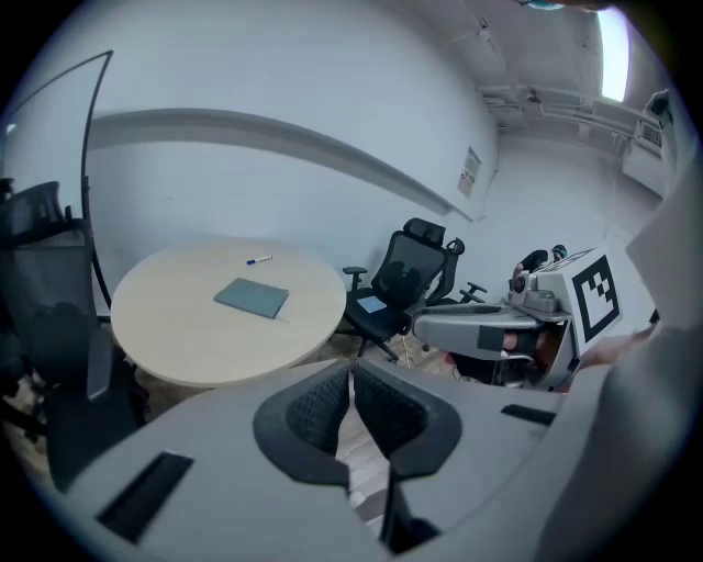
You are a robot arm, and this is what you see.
In this image, which is closer: the spot at pixel column 333, row 343 or the spot at pixel column 244, row 414? Reply in plain English. The spot at pixel column 244, row 414 is the nearer one.
In this image, which is closer: the spot at pixel column 378, row 274 or the spot at pixel column 293, row 362? Reply in plain English. The spot at pixel column 293, row 362 is the nearer one.
In this image, which is closer: the spot at pixel column 368, row 235 or the spot at pixel column 371, row 337? Reply in plain English. The spot at pixel column 371, row 337 is the nearer one.
Let me know the depth of the spot at pixel column 300, row 153. Reply in plain English. Estimated at 101 cm.
Can you measure the spot at pixel column 371, row 337 to the spot at pixel column 333, row 343? Reply in plain English. That's roughly 57 cm.
